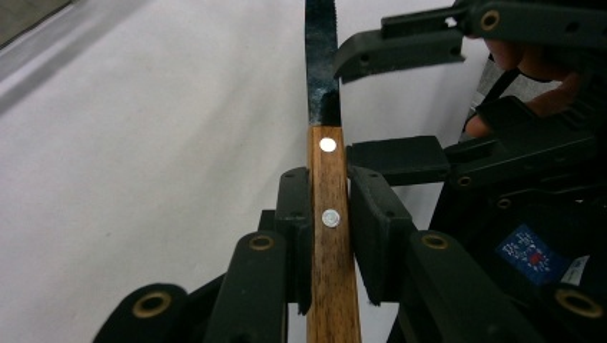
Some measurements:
Checking: how far is the spot at pixel (169, 265) from my camera right now?
Answer: The spot at pixel (169, 265) is at a depth of 144 millimetres.
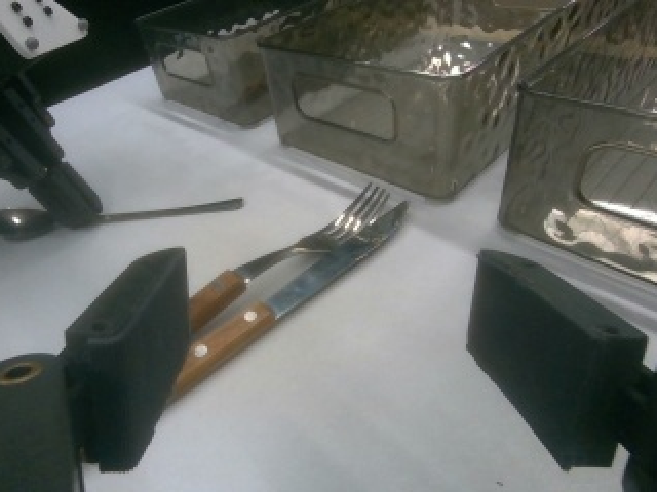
Checking: how far is the spot at pixel (553, 357) from my camera right now?
Answer: The spot at pixel (553, 357) is at a depth of 78 millimetres.
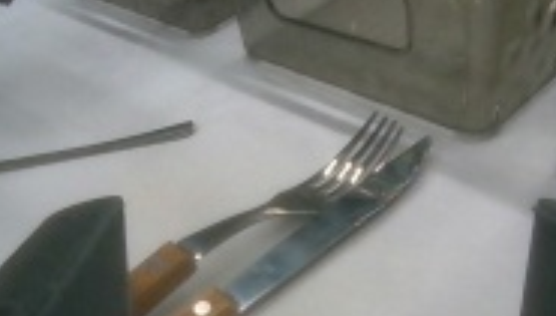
Checking: how far is the spot at pixel (214, 142) from my camera right now?
Answer: The spot at pixel (214, 142) is at a depth of 298 millimetres.
